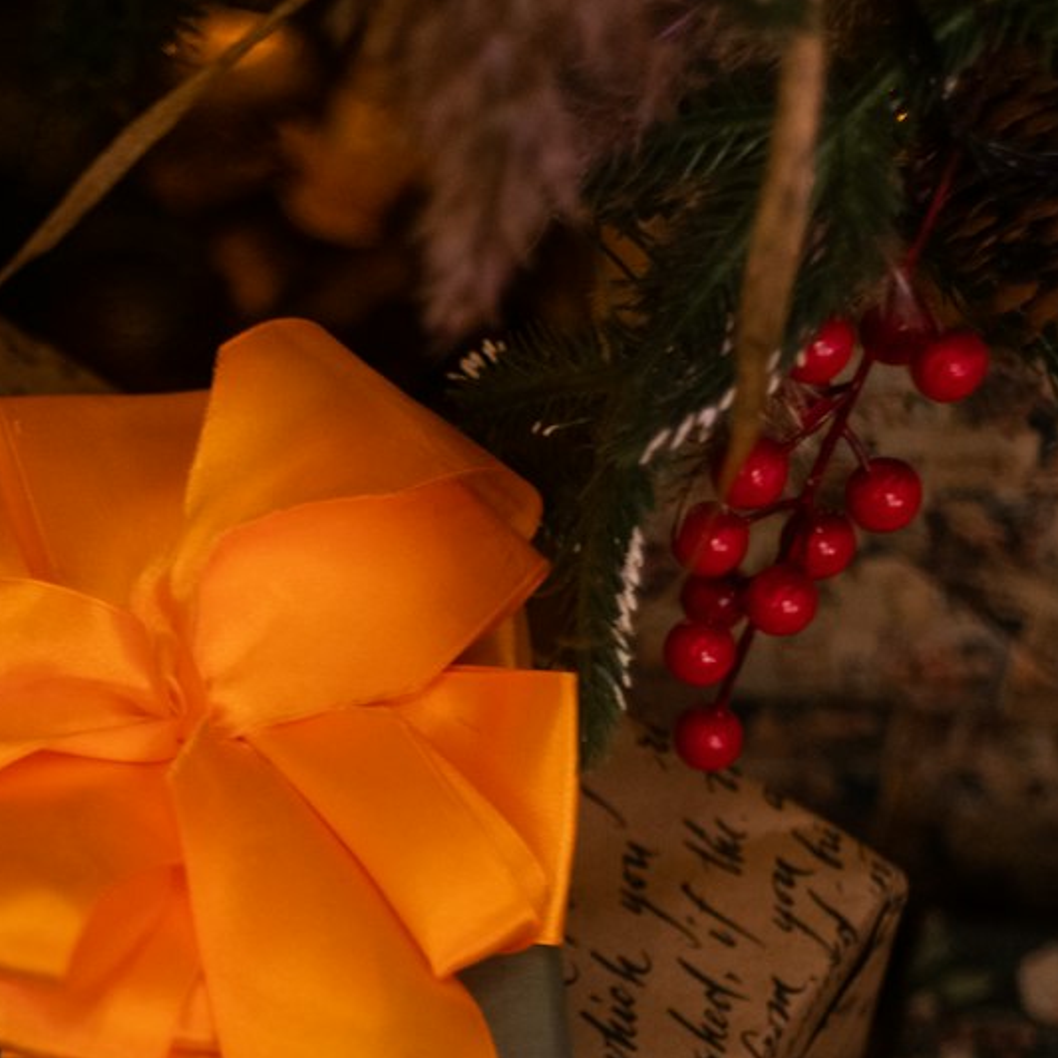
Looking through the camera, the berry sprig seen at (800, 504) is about 66.0 centimeters away.
